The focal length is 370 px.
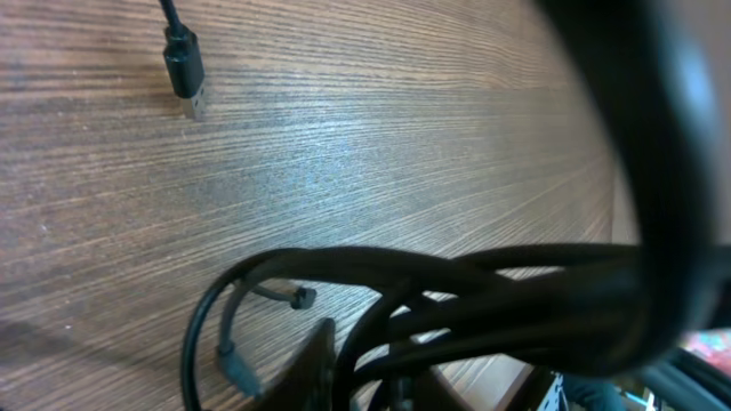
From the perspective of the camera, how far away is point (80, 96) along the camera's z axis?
0.396ft

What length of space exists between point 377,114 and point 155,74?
12.2cm

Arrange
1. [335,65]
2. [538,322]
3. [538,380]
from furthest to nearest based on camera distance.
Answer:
[538,380] → [335,65] → [538,322]

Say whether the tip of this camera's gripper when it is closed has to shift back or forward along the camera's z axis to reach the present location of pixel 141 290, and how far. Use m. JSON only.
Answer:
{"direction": "forward", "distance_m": 0.043}

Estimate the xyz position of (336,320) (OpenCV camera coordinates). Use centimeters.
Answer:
(-1.7, 6.5, 21.2)

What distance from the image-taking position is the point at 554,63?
1.431 feet

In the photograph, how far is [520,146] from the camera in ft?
1.247

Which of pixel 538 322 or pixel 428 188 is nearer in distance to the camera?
pixel 538 322

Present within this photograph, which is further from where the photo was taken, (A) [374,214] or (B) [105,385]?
(A) [374,214]

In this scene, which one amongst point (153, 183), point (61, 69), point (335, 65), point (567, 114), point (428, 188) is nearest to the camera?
point (61, 69)

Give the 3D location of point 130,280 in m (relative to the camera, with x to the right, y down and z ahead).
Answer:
(-0.087, 0.027, 0.135)

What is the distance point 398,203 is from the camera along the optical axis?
0.244 meters

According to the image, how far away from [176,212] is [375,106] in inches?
4.99

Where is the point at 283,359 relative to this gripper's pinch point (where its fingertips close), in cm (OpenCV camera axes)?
(-4.1, 4.4, 9.2)

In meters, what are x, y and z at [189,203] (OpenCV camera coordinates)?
(-0.071, -0.001, 0.148)

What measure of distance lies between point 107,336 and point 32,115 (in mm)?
77

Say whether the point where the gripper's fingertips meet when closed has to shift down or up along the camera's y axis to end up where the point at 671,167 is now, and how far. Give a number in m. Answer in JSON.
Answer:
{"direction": "up", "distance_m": 0.038}

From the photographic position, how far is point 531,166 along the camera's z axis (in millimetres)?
407

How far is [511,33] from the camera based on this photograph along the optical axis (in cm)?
34.7

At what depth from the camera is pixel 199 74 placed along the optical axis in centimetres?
13.2

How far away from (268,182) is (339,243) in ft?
0.186

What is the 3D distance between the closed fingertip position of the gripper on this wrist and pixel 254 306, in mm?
94

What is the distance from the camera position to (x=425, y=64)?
0.833ft

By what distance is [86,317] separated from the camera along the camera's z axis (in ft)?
0.414

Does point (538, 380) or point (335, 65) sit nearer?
point (335, 65)

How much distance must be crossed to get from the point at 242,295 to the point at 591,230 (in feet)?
2.087

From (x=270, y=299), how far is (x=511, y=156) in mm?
282
